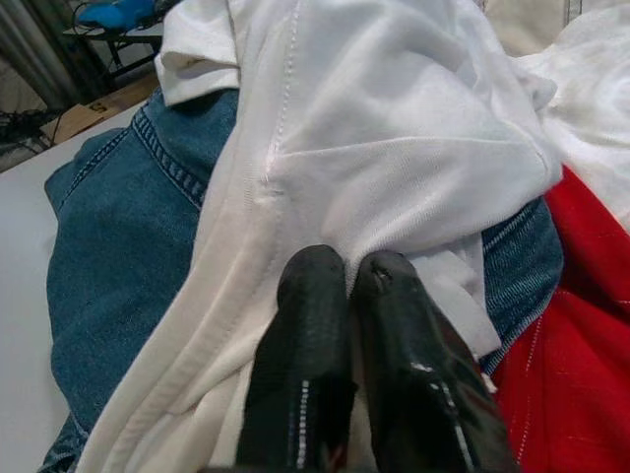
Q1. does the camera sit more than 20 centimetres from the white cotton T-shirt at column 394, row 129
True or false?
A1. False.

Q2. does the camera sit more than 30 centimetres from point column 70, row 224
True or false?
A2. False.

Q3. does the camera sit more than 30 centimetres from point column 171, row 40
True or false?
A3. False.

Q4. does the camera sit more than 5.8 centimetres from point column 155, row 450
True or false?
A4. True.

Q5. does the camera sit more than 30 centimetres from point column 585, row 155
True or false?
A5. False.

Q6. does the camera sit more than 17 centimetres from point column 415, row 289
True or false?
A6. False.

